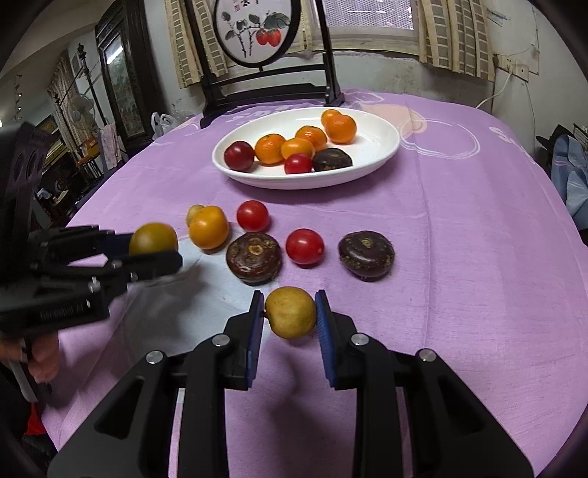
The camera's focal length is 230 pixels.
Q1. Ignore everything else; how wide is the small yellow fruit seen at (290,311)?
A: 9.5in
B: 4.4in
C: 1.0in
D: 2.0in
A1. C: 1.0in

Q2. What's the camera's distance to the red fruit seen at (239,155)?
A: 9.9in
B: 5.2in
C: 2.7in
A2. A: 9.9in

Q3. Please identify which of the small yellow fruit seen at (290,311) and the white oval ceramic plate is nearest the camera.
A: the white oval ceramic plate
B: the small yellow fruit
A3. B: the small yellow fruit

